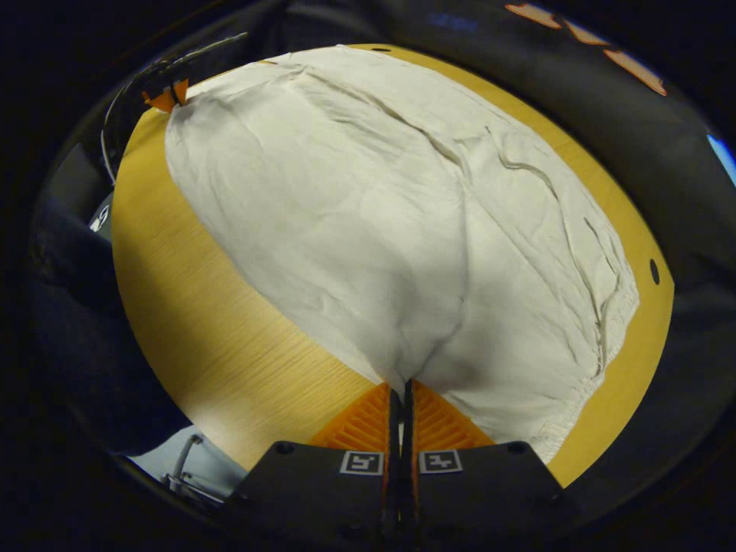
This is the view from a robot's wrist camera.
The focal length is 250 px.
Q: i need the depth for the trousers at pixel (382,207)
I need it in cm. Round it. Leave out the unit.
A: 19
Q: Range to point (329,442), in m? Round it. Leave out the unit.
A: 0.08
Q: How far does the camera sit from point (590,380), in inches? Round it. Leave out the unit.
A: 6
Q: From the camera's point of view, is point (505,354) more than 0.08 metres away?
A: yes
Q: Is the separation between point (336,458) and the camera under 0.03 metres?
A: no
